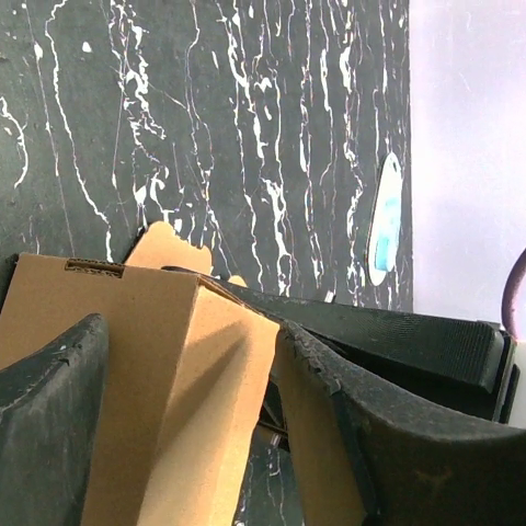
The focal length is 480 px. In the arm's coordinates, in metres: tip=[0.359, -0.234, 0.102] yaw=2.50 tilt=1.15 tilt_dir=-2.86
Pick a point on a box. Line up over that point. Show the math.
Box: pixel (147, 362)
Going straight down, the gripper lands at: (189, 323)
Offset right in the image: about -0.018 m
Offset up in the image: about -0.010 m
Image right, in the arm's axes = (cos(yaw), sin(yaw)) = (cos(2.50), sin(2.50)) = (-0.801, 0.598)
Image up, in the arm's axes = (-sin(yaw), cos(yaw)) = (-0.598, -0.801)
Move = offset right * image right + offset up * image up = -0.018 * (-0.801, 0.598) + (-0.010) * (-0.598, -0.801) = (0.020, -0.003) m
New position = tip + move = (0.359, -0.234) + (0.020, -0.003) = (0.379, -0.237) m
Length of the move = sqrt(0.020^2 + (-0.003)^2) = 0.02022 m
Lined up before moving (within 0.02 m)? 0.02022 >= 0.02, so no
